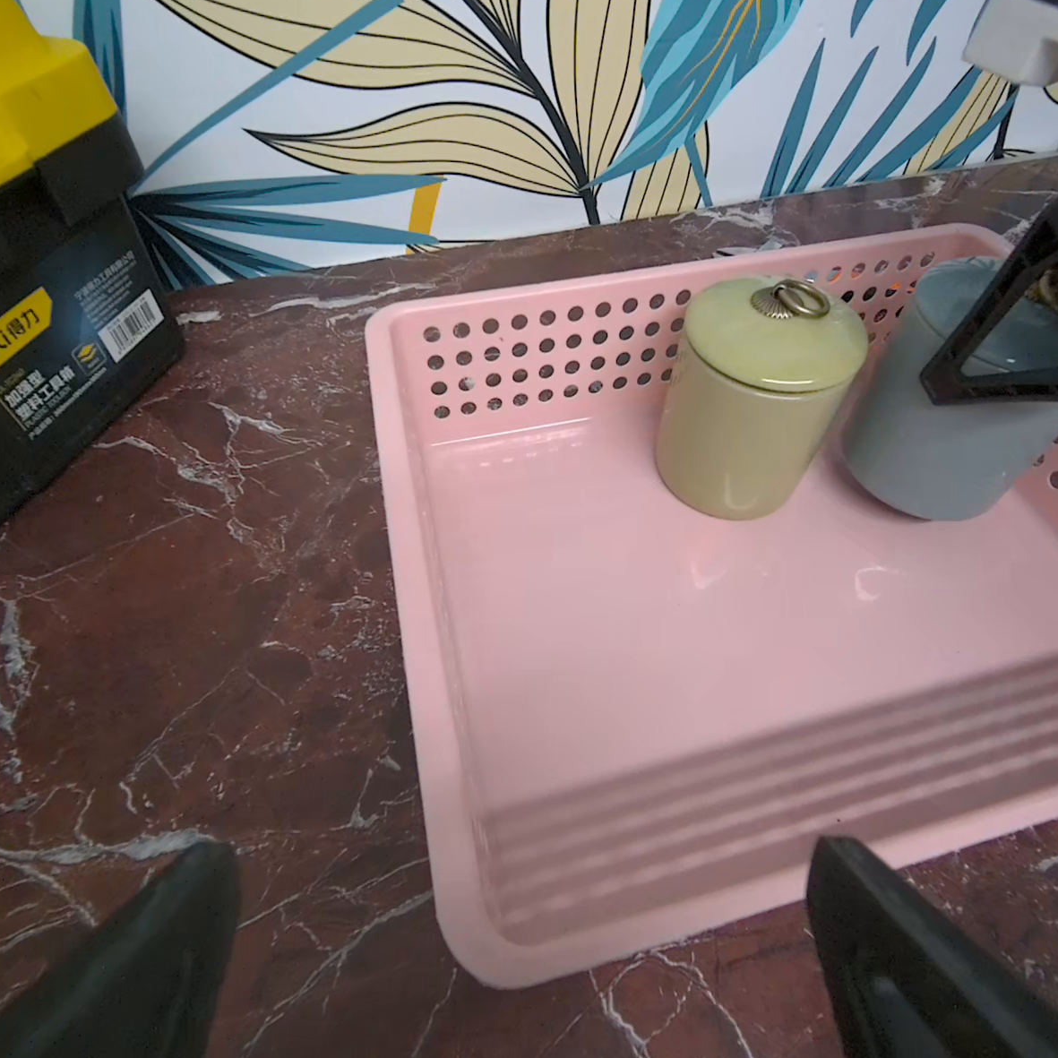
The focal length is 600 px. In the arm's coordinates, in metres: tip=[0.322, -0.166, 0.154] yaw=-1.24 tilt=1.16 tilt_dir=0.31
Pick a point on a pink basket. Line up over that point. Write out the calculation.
Pink basket: pixel (692, 691)
Spot straight below the gripper: (512, 928)
Error right in the picture ≈ 0.079 m
Error up in the picture ≈ 0.092 m
Picture right, in the arm's axes = (cos(yaw), sin(yaw)) = (cos(-1.24), sin(-1.24)) = (0.325, -0.946)
Picture up, in the arm's axes = (-sin(yaw), cos(yaw)) = (0.946, 0.325)
Move = error right × picture right + error up × picture up = 0.079 × (0.325, -0.946) + 0.092 × (0.946, 0.325) = (0.113, -0.045) m
New position = tip + move = (0.322, -0.166) + (0.113, -0.045) = (0.435, -0.211) m
Distance to move = √(0.113² + (-0.045)²) = 0.122 m
Already lined up (within 0.02 m)? 0.122 ≥ 0.02, so no
